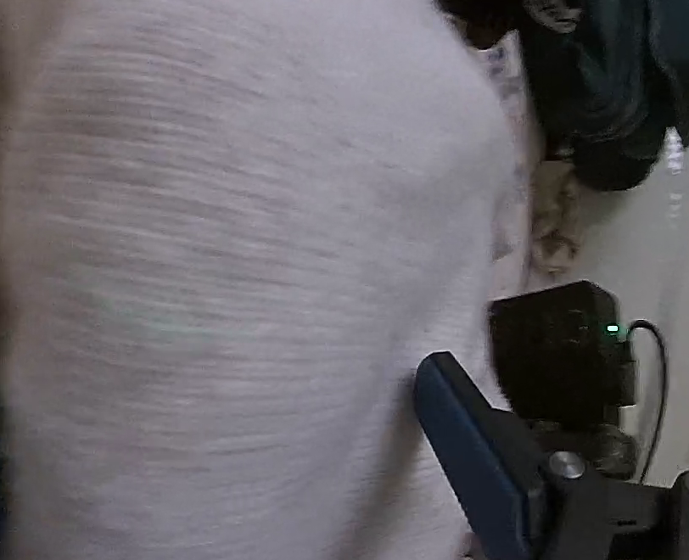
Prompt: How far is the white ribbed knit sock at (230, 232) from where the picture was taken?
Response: about 69mm

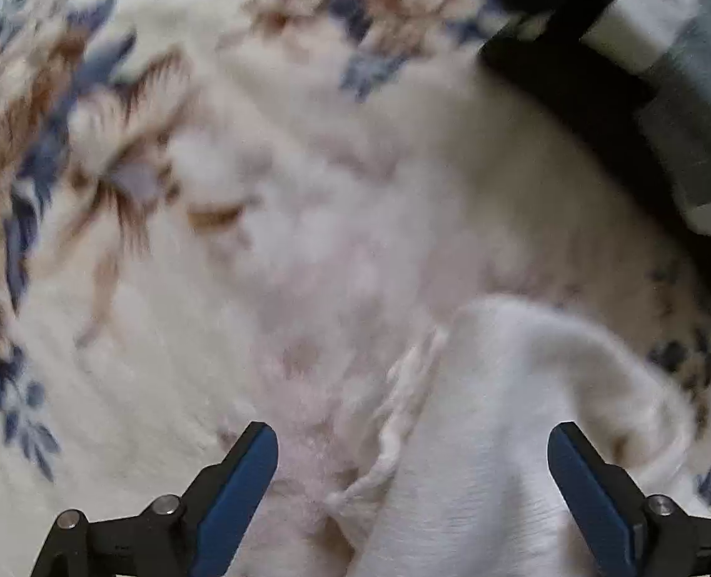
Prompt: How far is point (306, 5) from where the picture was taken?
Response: about 169mm

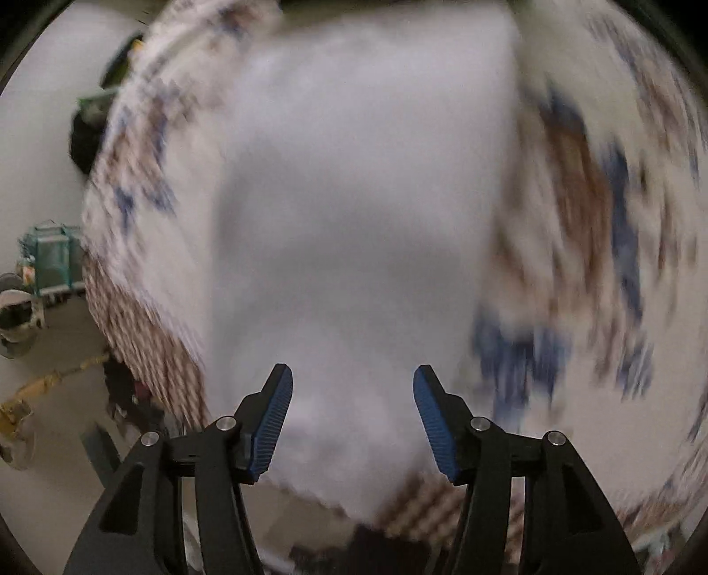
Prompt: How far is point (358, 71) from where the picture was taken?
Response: about 144mm

